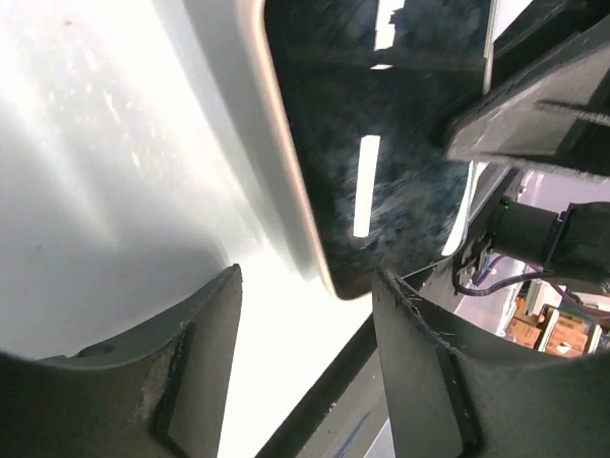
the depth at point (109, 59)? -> 0.098 metres
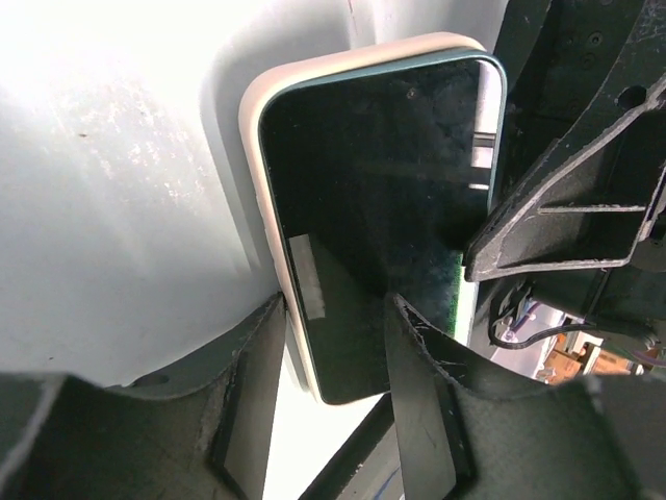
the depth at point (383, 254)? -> 0.145 metres
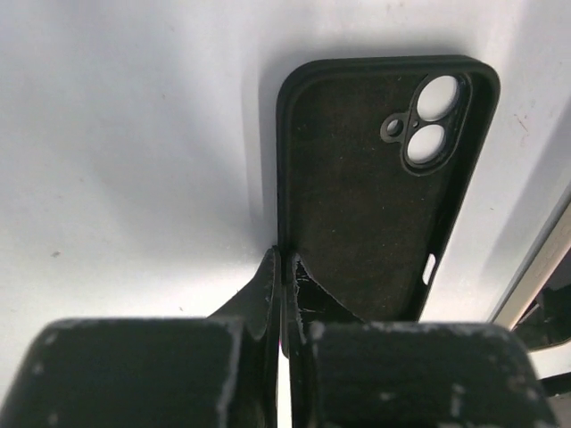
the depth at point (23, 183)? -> 0.110 metres
